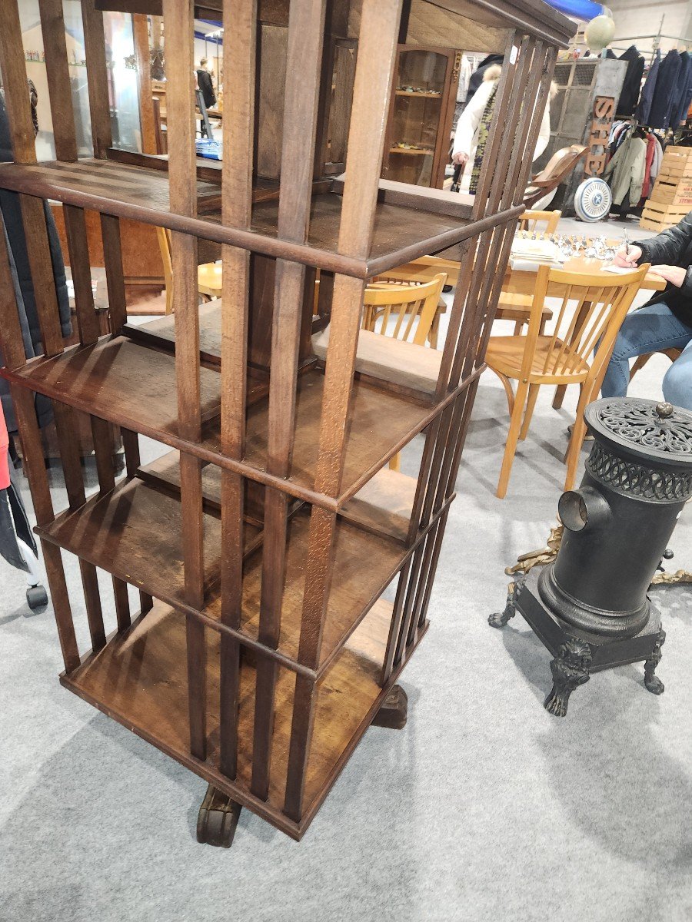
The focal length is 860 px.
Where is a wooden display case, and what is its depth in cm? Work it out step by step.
Location: (420, 115)
Edges: (411, 184), (430, 47)
Apparent size = √((430 − 411)² + (184 − 47)²) = 138 px
Physical size ≈ 74.6 cm
Depth = focal length × physical size / apparent size = 860 × 74.6 / 138 = 464.9 cm
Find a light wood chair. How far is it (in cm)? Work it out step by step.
Location: (561, 351)
Edges: (498, 495), (601, 272)
Apparent size = √((601 − 498)² + (495 − 272)²) = 246 px
Physical size ≈ 82.2 cm
Depth = focal length × physical size / apparent size = 860 × 82.2 / 246 = 287.4 cm
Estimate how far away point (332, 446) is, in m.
1.346
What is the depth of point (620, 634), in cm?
216.1
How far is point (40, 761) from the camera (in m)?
1.936
